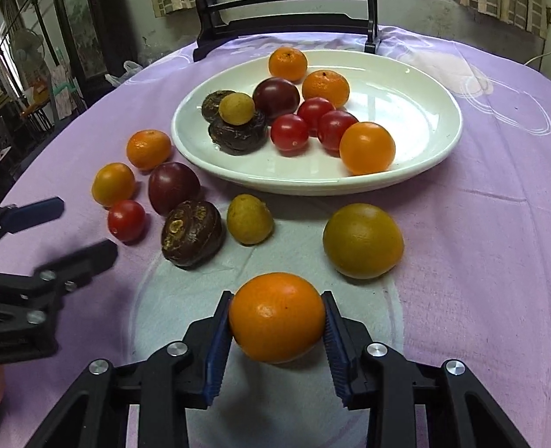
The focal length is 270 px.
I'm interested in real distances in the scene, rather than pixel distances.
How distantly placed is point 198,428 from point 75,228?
0.671ft

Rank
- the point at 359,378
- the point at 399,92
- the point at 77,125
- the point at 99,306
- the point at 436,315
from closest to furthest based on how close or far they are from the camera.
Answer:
1. the point at 359,378
2. the point at 436,315
3. the point at 99,306
4. the point at 399,92
5. the point at 77,125

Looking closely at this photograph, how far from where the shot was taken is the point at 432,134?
18.8 centimetres

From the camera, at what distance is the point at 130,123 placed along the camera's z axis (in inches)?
12.03

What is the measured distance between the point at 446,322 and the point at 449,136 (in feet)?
0.430

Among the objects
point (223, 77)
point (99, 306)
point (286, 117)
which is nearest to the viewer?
point (99, 306)

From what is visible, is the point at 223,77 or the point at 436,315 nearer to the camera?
the point at 436,315

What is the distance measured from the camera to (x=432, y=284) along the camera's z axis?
0.127m

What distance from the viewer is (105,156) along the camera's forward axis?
26.6cm

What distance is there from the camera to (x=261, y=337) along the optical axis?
90mm

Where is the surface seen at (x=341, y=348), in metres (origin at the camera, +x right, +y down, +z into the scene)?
(0.021, 0.040, 0.078)

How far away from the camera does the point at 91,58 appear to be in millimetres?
1137

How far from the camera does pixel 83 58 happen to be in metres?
1.152

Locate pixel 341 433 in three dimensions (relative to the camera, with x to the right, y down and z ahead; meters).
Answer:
(0.029, 0.092, 0.090)

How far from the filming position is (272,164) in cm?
19.4

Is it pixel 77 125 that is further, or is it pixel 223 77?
pixel 77 125

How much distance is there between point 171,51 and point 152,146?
1377 millimetres

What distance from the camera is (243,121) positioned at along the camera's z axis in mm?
186

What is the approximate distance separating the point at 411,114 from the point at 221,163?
0.587 feet

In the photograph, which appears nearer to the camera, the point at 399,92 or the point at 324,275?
the point at 324,275

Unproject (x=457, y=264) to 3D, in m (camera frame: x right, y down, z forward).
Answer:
(0.107, 0.023, 0.130)

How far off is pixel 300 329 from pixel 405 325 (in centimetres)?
6.2

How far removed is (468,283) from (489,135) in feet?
0.594
